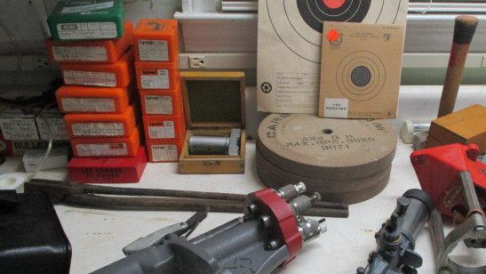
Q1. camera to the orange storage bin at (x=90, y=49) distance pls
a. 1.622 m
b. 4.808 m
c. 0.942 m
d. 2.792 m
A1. c

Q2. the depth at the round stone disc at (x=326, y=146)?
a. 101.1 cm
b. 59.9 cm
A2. a

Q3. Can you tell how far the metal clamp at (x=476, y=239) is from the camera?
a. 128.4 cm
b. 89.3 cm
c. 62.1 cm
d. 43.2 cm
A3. b

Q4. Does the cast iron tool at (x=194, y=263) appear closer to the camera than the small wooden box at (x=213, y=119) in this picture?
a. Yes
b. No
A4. a

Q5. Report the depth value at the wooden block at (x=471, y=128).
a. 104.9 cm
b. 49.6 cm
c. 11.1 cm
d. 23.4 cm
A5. a

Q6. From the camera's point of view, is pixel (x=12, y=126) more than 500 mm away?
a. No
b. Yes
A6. b

